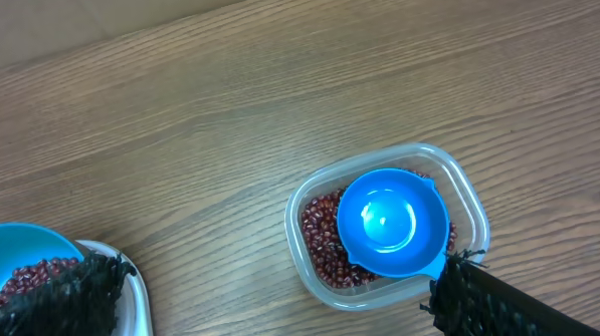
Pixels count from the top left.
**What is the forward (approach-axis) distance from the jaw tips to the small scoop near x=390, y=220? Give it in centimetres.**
Approximately 16.9 centimetres.

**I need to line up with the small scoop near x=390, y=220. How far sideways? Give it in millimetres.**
96 millimetres to the right.

